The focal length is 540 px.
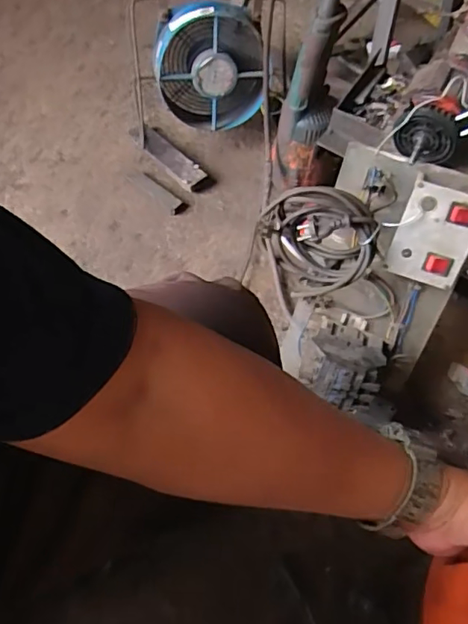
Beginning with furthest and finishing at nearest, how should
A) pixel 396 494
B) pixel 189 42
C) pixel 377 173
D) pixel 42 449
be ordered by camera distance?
pixel 189 42
pixel 377 173
pixel 396 494
pixel 42 449

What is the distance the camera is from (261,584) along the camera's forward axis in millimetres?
725

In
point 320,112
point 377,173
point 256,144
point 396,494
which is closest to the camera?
point 396,494

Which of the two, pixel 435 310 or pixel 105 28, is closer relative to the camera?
pixel 435 310

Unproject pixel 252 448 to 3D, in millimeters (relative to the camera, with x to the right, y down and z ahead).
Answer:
(10, 75, 304)

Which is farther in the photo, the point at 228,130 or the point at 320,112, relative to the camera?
the point at 228,130

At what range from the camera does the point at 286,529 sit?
0.756 meters

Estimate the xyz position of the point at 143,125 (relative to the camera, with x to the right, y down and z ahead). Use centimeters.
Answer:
(-17.7, -36.7, 105.5)

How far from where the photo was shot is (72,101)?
3.672 ft

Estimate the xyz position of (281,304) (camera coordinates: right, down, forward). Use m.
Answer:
(0.080, -0.014, 0.917)

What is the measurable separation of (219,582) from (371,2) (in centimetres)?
119.7

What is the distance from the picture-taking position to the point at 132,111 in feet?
3.539

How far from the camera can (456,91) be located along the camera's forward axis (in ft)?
2.023

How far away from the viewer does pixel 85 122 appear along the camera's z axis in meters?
1.078

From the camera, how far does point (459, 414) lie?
853mm

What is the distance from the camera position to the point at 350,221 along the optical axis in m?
0.639

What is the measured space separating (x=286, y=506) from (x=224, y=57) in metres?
0.789

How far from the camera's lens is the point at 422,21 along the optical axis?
49.30 inches

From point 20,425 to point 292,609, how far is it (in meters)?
0.596

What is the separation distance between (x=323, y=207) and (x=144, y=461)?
0.441 metres

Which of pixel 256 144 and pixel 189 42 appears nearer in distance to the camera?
pixel 189 42

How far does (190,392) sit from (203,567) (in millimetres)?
538

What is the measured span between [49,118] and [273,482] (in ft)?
3.162
